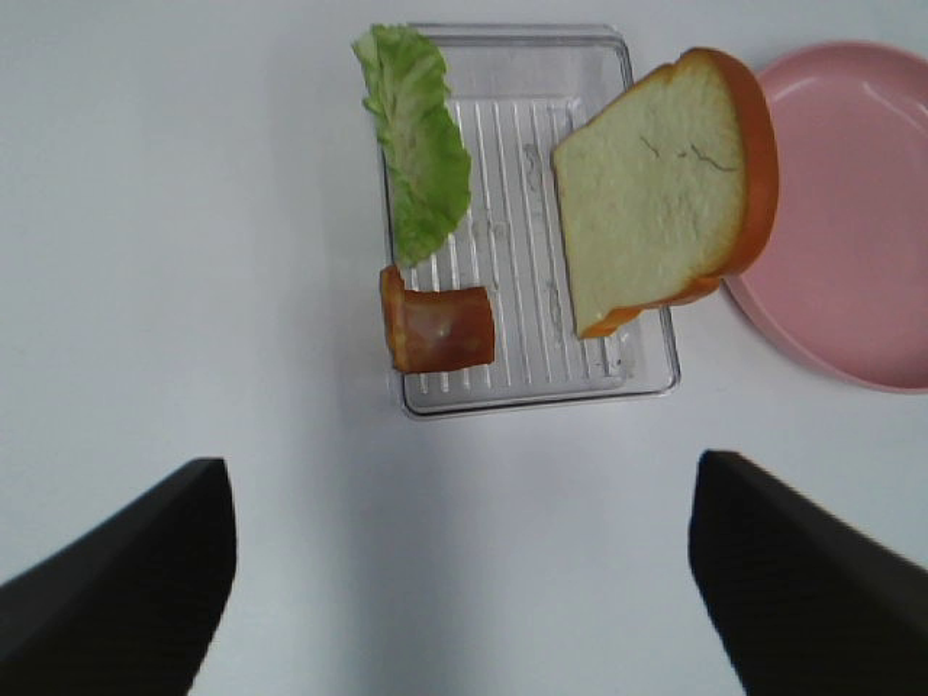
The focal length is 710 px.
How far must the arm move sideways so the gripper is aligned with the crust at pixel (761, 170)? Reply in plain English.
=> Laterally, the crust at pixel (761, 170) lies away from the gripper tips by 11.5 cm to the right.
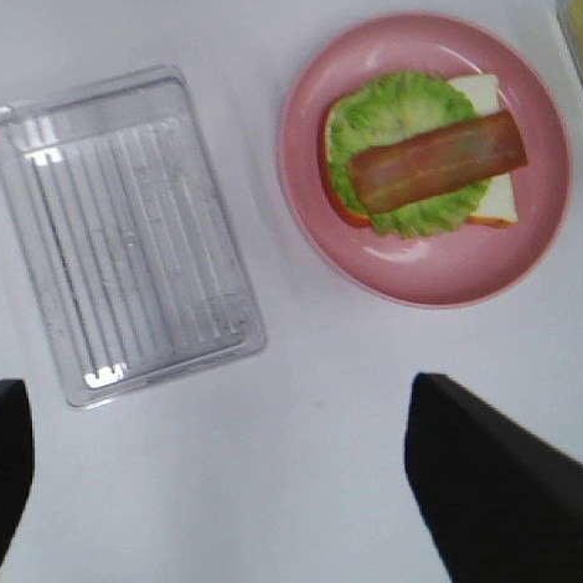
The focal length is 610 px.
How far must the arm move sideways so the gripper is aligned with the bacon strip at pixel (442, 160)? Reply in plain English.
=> Laterally, the bacon strip at pixel (442, 160) lies away from the gripper tips by 16.0 cm to the right.
